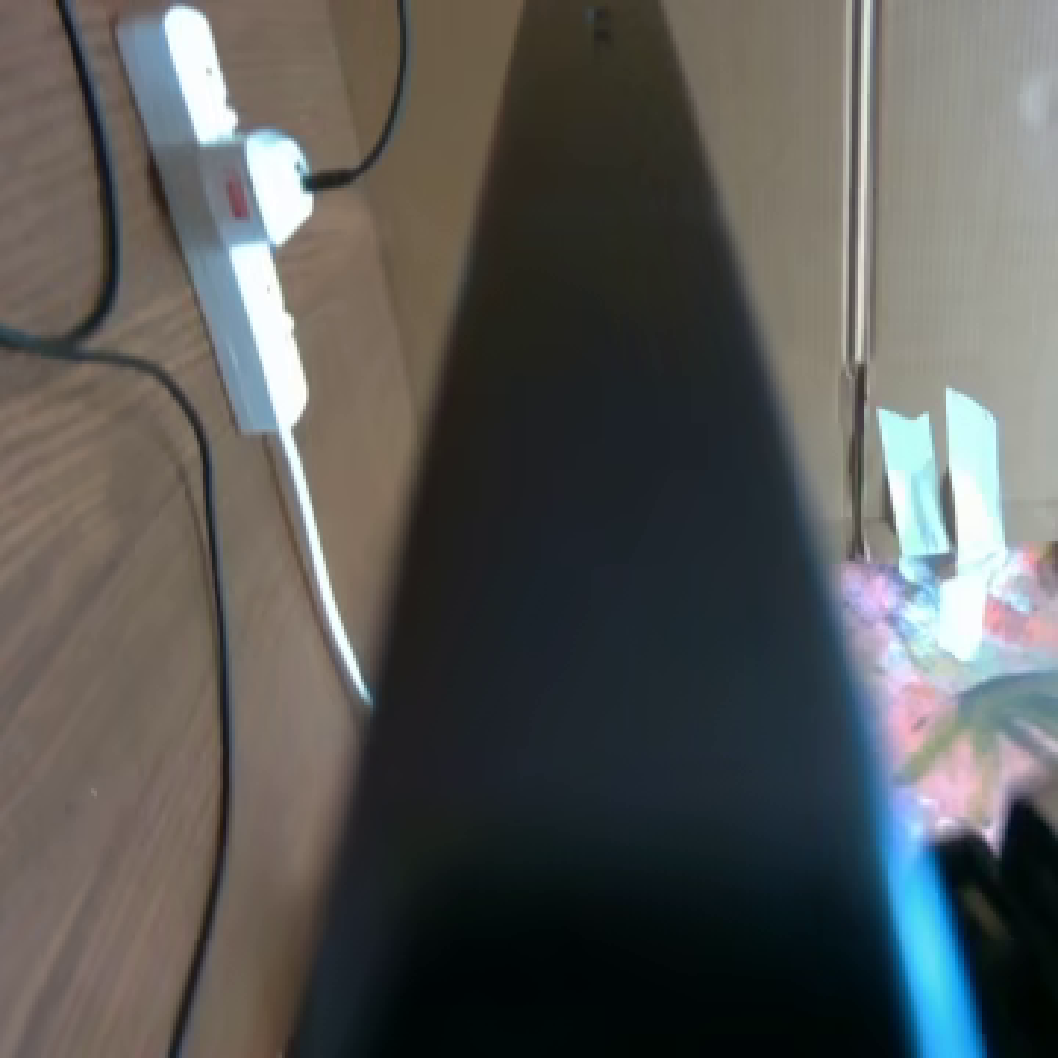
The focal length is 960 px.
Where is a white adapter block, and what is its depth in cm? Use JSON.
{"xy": [236, 192], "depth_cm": 44.0}
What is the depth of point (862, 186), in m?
0.85
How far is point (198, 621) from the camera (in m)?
0.45
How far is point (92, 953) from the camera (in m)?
0.07
